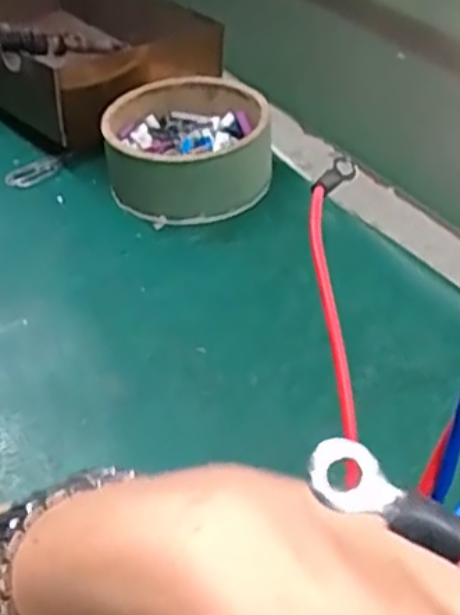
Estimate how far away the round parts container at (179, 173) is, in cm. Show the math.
Edge pixels: (104, 151), (272, 152)
Actual size ≈ 12.5 cm
Apparent size = √((272 - 104)² + (152 - 151)²) = 168 px
Focal length ≈ 770 px
Distance = focal length × actual size / apparent size = 770 × 12.5 / 168 = 57.3 cm
